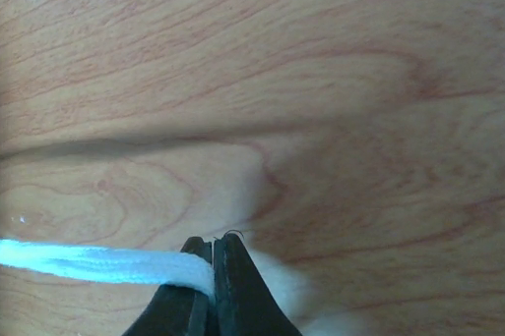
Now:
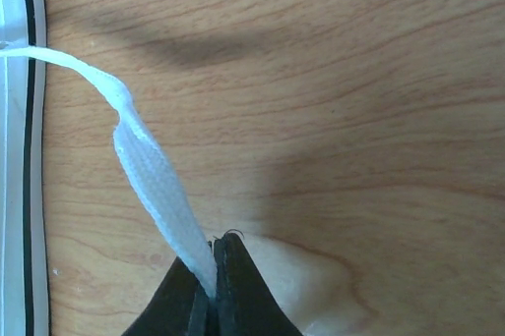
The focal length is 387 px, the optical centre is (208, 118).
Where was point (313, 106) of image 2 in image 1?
[215, 8]
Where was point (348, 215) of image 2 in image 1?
[254, 101]
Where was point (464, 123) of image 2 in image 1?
out of view
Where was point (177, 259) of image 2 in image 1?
on the gripper
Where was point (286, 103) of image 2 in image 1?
[194, 11]
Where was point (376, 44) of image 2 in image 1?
out of view
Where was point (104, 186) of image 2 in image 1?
[55, 127]
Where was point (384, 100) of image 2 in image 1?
out of view
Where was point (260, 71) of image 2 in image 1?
out of view
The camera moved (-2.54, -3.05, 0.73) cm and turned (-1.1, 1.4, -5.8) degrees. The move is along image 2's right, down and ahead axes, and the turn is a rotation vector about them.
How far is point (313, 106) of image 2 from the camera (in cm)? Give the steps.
Same point in image 1: (215, 8)
Lens distortion: small
With the camera's turn undone = (215, 8) rotated by (1.1, -1.4, 5.8) degrees = (217, 1)
Disparity in y = 1 - 106 = -105 px
Pixels from centre = 1 - 118 = -117 px
Depth = (focal length × move down - pixels from centre × move ahead) / disparity = (387 × (-3.05) - (-117) × 0.73) / (-105) = (-1180.35 - (-85.41)) / (-105) = -1094.94 / (-105) = 10.4 cm
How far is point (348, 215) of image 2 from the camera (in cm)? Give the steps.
Same point in image 1: (254, 101)
Lens distortion: small
With the camera's turn undone = (254, 101) rotated by (1.1, -1.4, 5.8) degrees = (246, 98)
Disparity in y = 98 - 215 = -117 px
Pixels from centre = 98 - 118 = -20 px
Depth = (focal length × move down - pixels from centre × move ahead) / disparity = (387 × (-3.05) - (-20) × 0.73) / (-117) = (-1180.35 - (-14.6)) / (-117) = -1165.75 / (-117) = 10.0 cm
